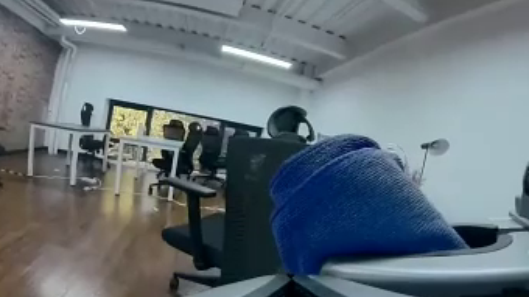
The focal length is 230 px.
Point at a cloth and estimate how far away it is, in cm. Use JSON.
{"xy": [350, 207], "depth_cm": 10.6}
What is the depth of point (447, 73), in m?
2.06
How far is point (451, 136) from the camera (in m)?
1.98
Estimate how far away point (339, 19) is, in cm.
316.2
